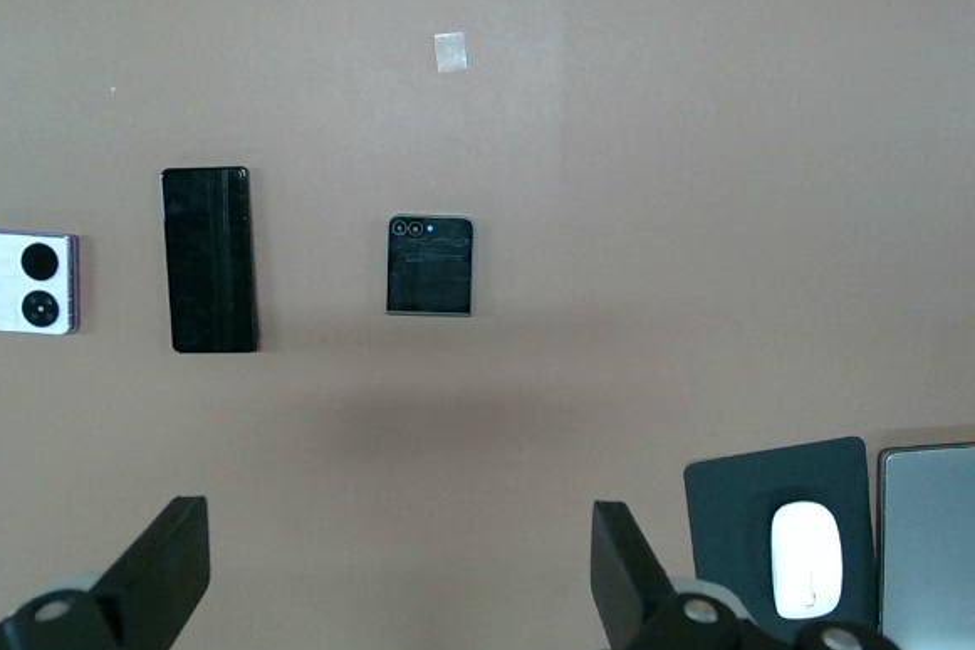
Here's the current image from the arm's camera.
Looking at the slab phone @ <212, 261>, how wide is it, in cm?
7.4 cm

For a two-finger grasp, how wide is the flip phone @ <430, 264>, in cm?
7.1 cm

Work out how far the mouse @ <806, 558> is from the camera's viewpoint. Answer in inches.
22.4 in

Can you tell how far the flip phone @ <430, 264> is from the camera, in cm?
55.1 cm

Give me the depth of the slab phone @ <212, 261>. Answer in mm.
547 mm

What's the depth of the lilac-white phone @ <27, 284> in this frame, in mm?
544 mm

